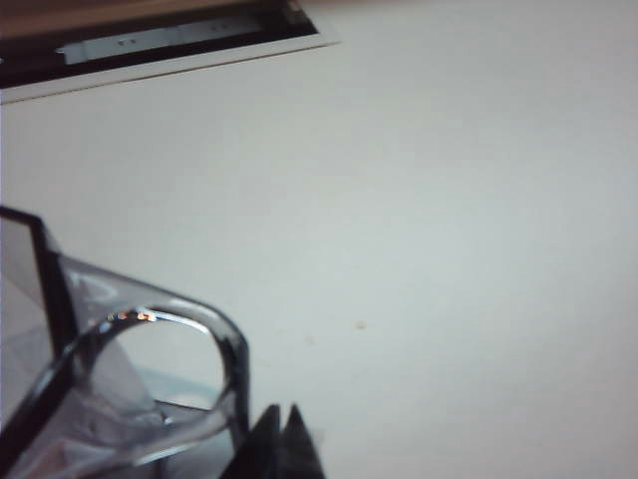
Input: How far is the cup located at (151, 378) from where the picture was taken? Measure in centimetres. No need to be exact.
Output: Maybe 17 centimetres.
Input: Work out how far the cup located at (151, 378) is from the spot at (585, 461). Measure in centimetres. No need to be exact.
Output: Around 16 centimetres.
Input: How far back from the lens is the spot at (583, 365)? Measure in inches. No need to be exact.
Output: It's roughly 7 inches from the lens.
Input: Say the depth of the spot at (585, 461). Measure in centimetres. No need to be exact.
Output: It's about 16 centimetres away.
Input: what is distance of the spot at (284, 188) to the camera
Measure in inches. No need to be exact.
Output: I'd estimate 9 inches.
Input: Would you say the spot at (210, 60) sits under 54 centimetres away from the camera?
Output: Yes
